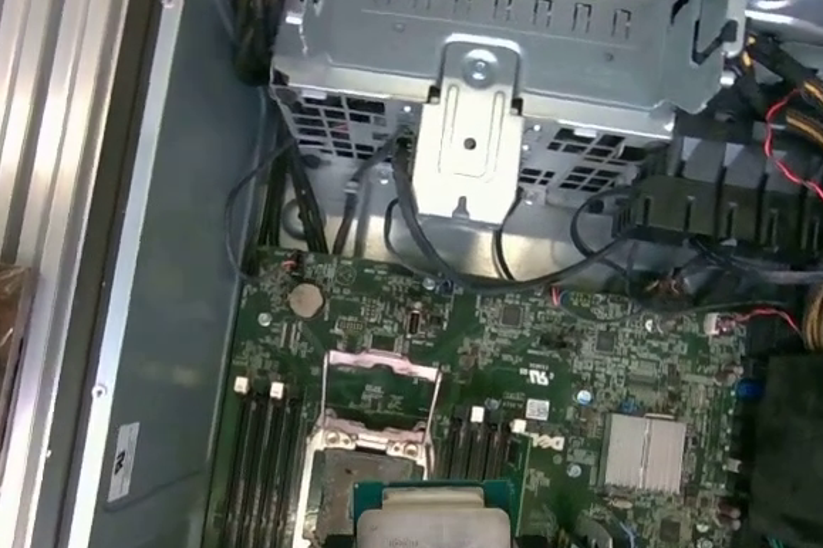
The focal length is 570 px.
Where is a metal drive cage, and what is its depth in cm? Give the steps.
Location: (471, 121)
Edges: (283, 107), (701, 107)
Span in pixels = 701 - 283 = 418 px
True span ≈ 19.4 cm
Depth = focal length · true span / span in pixels = 570 · 19.4 / 418 = 26.5 cm
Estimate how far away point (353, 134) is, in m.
0.312
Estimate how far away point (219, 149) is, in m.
0.276
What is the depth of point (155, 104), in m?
0.193
